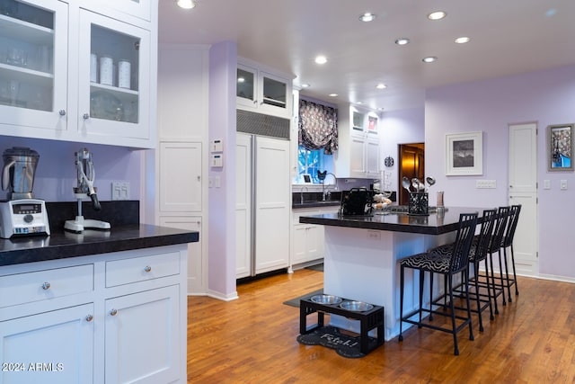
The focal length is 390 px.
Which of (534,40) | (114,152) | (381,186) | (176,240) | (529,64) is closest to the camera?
(176,240)

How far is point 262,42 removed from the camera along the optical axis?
156 inches

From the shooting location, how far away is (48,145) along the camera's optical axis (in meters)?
2.08

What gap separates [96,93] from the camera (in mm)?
1978

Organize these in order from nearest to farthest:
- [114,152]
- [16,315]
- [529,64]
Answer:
[16,315]
[114,152]
[529,64]

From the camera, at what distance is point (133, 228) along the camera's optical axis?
83.4 inches

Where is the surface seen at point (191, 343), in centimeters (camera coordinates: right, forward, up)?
(-69, 285, -110)

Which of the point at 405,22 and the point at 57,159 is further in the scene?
the point at 405,22

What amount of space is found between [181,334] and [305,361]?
0.99 m

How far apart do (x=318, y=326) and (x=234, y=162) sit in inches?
71.6

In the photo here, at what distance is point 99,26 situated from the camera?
1955 millimetres

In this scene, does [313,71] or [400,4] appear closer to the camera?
[400,4]

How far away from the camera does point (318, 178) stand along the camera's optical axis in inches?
268

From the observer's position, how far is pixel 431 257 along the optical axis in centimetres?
297

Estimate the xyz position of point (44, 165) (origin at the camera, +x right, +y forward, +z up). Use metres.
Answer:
(-1.28, 2.07, 0.14)

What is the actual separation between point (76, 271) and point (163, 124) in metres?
2.68

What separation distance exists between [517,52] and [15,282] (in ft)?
15.9

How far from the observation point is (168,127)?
13.2 feet

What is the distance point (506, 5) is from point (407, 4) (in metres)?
0.79

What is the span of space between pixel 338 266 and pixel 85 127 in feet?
6.87

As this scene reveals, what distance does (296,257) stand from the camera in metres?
5.31

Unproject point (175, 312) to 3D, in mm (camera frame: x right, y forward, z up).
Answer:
(-548, 1925, -589)

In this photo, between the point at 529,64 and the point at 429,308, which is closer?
the point at 429,308
